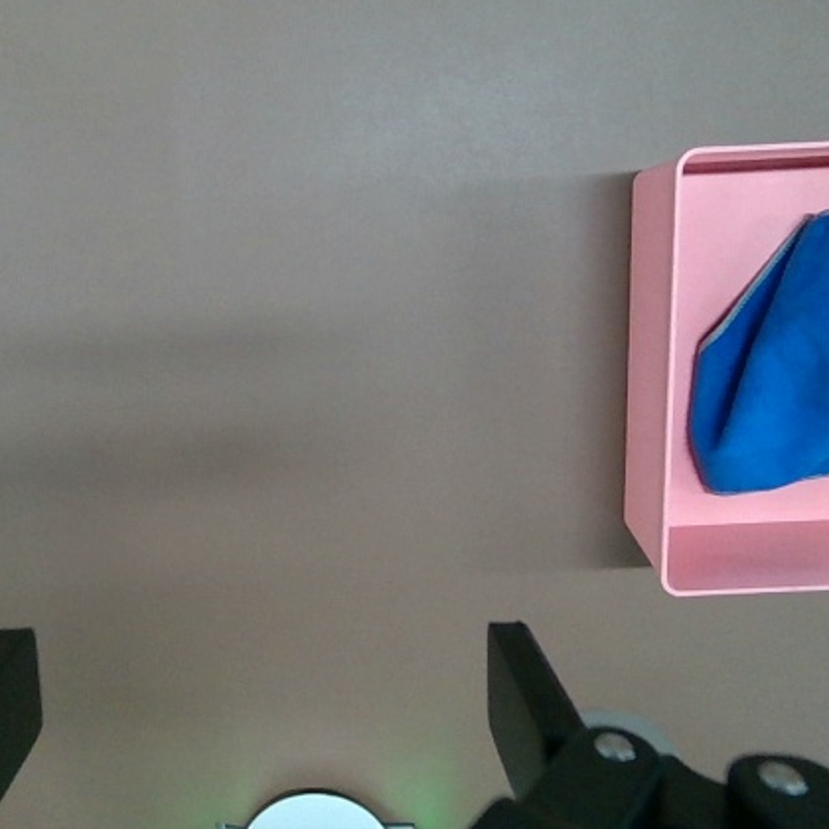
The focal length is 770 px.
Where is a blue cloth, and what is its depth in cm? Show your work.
Position in the image: (770, 413)
Endpoints: (757, 490), (810, 217)
Size in pixels = √((810 - 757)² + (490 - 217)²) = 278 px
Physical size ≈ 22.1 cm
Distance from the camera = focal length · physical size / size in pixels = 770 · 22.1 / 278 = 61.2 cm
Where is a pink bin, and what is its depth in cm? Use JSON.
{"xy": [713, 212], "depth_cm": 60.4}
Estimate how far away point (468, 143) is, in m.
0.600
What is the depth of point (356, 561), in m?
0.669
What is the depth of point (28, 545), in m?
0.674
